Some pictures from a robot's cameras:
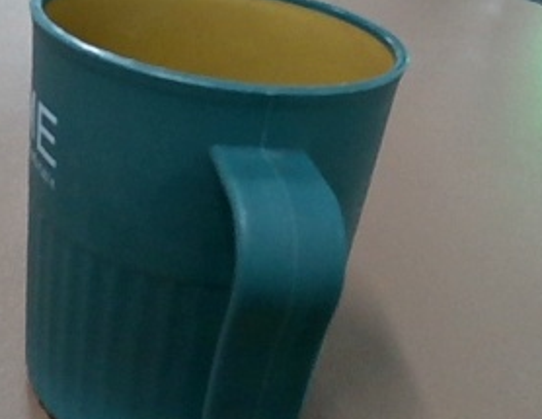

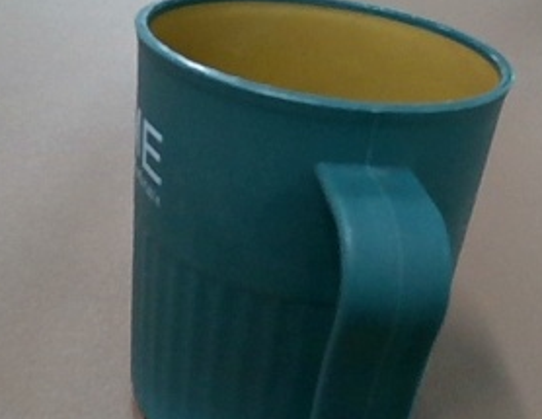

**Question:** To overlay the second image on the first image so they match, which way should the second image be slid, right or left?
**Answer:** left

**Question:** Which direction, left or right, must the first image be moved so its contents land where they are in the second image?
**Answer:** right

